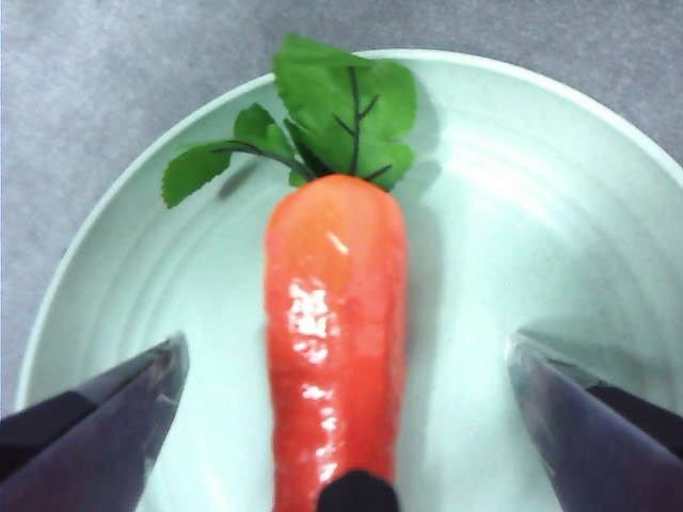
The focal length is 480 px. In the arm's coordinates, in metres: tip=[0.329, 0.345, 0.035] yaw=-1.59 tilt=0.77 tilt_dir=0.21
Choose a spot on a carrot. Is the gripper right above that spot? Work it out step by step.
Carrot: at (335, 320)
Where the gripper would land: (349, 347)
Offset right in the picture ≈ 0.001 m
Offset up in the picture ≈ 0.002 m
Picture right, in the arm's axes = (cos(yaw), sin(yaw)) = (cos(-1.59), sin(-1.59)) = (-0.019, -1.000)
Picture up, in the arm's axes = (-sin(yaw), cos(yaw)) = (1.000, -0.019)
Move = offset right × picture right + offset up × picture up = 0.001 × (-0.019, -1.000) + 0.002 × (1.000, -0.019) = (0.002, -0.001) m
Goal = tip + move = (0.329, 0.345) + (0.002, -0.001) = (0.331, 0.344) m
Length of the move = √(0.002² + (-0.001)²) = 0.002 m
Lined up (within 0.02 m)? 0.002 < 0.02, so yes
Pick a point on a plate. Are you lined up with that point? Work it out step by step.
Plate: at (534, 192)
Where the gripper would land: (349, 347)
Offset right in the picture ≈ 0.055 m
Offset up in the picture ≈ 0.045 m
Picture right, in the arm's axes = (cos(yaw), sin(yaw)) = (cos(-1.59), sin(-1.59)) = (-0.019, -1.000)
Picture up, in the arm's axes = (-sin(yaw), cos(yaw)) = (1.000, -0.019)
Move = offset right × picture right + offset up × picture up = 0.055 × (-0.019, -1.000) + 0.045 × (1.000, -0.019) = (0.044, -0.056) m
Goal = tip + move = (0.329, 0.345) + (0.044, -0.056) = (0.373, 0.289) m
Length of the move = √(0.044² + (-0.056)²) = 0.071 m
Lined up (within 0.02 m)? 0.071 ≥ 0.02, so no
